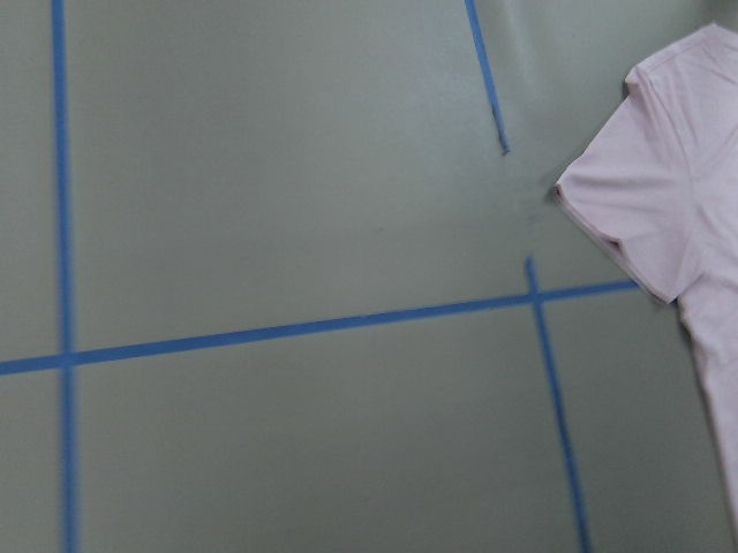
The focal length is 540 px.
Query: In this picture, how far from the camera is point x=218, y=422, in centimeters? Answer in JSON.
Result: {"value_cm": 41.8}
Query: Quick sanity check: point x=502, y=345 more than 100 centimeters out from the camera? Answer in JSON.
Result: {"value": false}
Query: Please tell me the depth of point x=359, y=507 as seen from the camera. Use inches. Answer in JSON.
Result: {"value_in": 17.0}
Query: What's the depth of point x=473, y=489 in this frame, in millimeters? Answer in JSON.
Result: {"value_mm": 462}
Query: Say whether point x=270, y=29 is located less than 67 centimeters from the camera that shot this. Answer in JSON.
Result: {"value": true}
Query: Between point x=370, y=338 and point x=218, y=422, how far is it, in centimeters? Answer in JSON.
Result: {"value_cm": 14.1}
